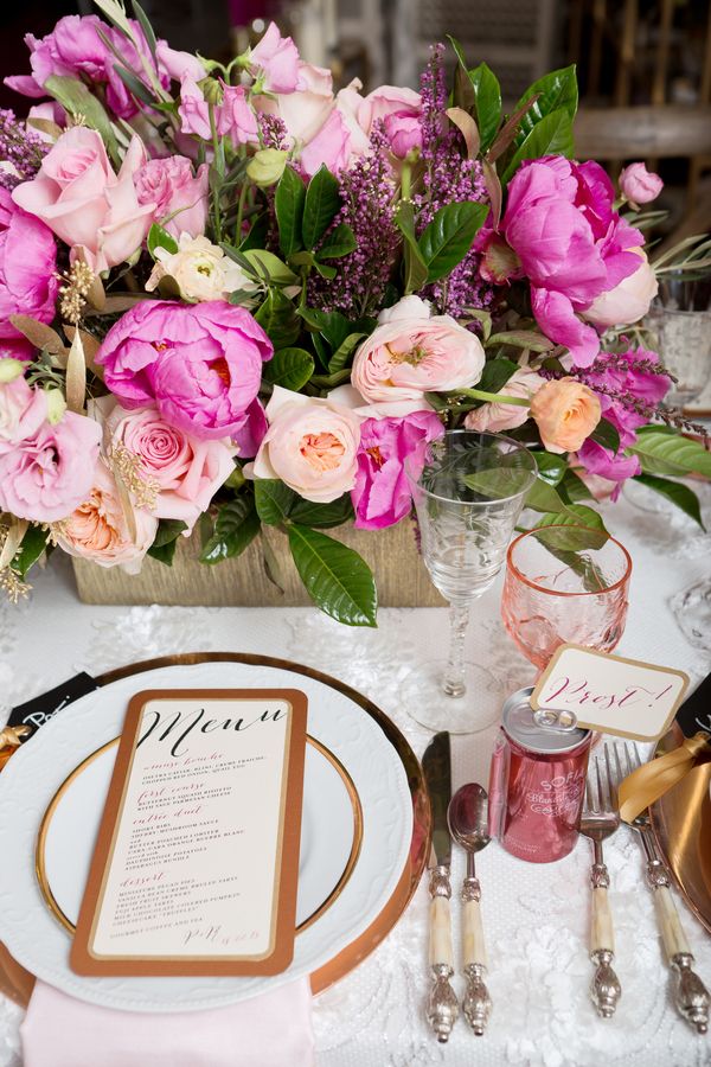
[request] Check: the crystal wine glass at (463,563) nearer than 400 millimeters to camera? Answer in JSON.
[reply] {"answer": false}
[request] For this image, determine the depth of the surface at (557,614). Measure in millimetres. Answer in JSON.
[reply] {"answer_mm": 872}
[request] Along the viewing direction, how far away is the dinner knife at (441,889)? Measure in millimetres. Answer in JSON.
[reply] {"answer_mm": 787}
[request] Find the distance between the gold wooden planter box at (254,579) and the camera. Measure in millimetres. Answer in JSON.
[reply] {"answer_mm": 1021}
